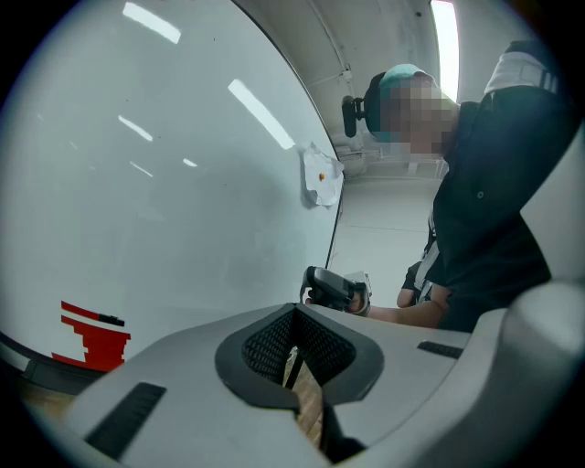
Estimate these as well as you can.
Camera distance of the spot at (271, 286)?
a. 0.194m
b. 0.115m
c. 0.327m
c.
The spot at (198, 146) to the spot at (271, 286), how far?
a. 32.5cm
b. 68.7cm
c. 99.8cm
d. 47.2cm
a.
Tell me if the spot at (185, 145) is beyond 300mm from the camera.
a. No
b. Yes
a.
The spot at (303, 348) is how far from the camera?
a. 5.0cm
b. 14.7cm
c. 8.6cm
c.
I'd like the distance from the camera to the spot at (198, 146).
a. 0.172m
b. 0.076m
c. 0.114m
a.
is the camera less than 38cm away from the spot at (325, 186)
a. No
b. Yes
a.
